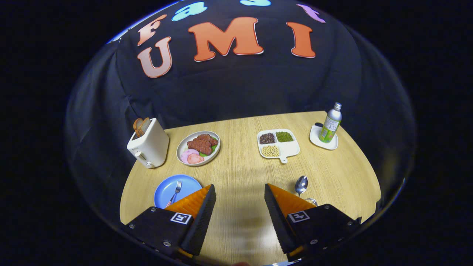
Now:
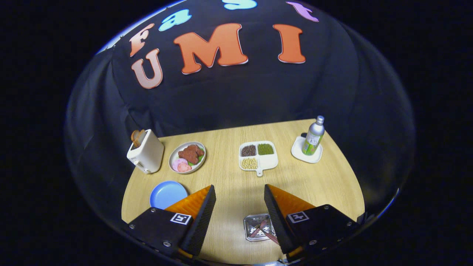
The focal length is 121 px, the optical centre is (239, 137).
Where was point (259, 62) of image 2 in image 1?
[273, 55]
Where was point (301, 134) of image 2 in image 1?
[315, 124]
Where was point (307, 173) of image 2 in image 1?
[328, 159]
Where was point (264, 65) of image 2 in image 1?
[278, 56]
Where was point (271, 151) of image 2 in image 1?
[290, 138]
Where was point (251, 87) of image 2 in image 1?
[265, 77]
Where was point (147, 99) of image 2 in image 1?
[151, 89]
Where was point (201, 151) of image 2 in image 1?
[214, 140]
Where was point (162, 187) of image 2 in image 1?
[169, 183]
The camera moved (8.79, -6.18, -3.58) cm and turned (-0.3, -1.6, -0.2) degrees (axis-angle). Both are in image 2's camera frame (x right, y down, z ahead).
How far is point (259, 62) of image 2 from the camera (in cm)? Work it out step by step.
Match in image 1: (273, 55)
Lens distortion: too large to triangulate
Depth ≈ 47.4 cm
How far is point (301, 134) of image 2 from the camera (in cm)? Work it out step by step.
Match in image 1: (315, 124)
Lens distortion: too large to triangulate
Depth ≈ 55.7 cm
